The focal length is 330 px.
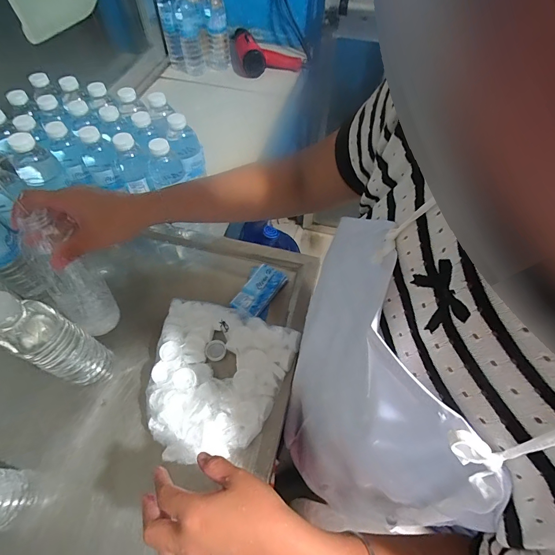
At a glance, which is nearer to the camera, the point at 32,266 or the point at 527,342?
the point at 527,342

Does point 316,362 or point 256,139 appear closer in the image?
point 316,362

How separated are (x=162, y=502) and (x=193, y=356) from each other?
0.217 m

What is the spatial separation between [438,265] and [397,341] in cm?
6.3

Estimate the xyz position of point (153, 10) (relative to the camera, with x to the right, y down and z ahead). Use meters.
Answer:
(-0.372, -0.803, 0.983)

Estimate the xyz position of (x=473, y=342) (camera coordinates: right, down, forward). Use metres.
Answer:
(0.113, 0.038, 0.189)

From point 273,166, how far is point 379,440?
33.6cm

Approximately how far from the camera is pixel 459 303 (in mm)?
197

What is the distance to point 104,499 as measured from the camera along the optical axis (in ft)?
1.351

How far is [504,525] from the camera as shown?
18.1cm

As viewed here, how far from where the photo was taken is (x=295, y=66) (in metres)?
1.031

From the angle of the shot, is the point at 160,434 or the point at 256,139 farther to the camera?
the point at 256,139

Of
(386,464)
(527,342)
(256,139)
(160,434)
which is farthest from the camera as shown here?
(256,139)

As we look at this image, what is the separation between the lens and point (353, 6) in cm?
92.1

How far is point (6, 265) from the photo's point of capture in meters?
0.471

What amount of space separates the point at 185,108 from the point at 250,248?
2.180ft

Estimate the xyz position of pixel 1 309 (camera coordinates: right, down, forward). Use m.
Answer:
(-0.270, 0.031, 0.320)

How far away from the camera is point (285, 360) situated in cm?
48.0

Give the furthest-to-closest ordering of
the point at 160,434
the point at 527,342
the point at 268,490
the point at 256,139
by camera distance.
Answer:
the point at 256,139 > the point at 160,434 > the point at 268,490 > the point at 527,342

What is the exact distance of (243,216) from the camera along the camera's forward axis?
0.445 m

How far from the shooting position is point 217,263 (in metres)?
0.605

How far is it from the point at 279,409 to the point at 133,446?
8.10 inches

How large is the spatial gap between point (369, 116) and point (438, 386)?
0.792 feet
